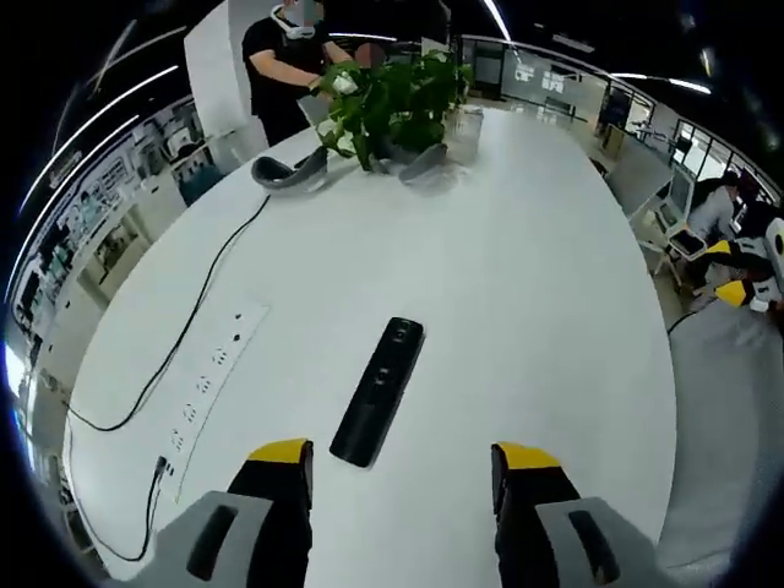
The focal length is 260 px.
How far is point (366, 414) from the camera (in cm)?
21.5
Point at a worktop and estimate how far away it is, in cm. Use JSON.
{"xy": [527, 282], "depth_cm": 30.5}
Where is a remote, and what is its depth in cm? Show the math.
Position in the image: (377, 392)
Endpoints: (359, 382), (400, 400)
Span in pixels = √((400 − 359)² + (400 − 382)²) = 45 px
Physical span ≈ 4.0 cm
Distance = focal length × physical span ÷ span in pixels = 260 × 4.0 ÷ 45 = 23.1 cm
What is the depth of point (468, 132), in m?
0.462
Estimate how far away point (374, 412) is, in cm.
21.6
